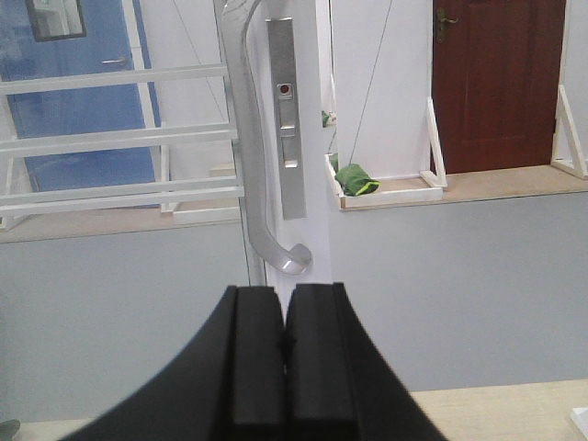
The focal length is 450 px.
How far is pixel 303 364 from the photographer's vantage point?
0.281 ft

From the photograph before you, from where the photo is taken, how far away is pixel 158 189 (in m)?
0.529

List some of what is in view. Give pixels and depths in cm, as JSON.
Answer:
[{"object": "curved pull handle", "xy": [246, 138], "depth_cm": 47.1}]

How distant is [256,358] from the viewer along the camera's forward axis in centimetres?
8.9

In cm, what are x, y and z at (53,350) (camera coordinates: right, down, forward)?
(-84.5, 55.2, 170.5)

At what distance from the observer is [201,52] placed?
19.15 inches

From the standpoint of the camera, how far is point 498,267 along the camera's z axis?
1.988 m

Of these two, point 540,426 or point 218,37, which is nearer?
point 218,37

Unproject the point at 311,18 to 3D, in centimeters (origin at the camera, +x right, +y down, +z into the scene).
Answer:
(2.9, -18.1, 45.6)

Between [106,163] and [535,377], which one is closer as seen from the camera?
[106,163]

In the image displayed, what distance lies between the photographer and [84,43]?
493mm

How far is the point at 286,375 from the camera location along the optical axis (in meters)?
0.086

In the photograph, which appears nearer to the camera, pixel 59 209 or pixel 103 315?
pixel 59 209

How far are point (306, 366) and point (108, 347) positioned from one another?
176.9cm

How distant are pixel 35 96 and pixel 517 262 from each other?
203.9cm

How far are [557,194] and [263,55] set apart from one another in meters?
2.735

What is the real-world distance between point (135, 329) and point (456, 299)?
1.235 meters

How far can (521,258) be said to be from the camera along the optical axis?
204.7 centimetres
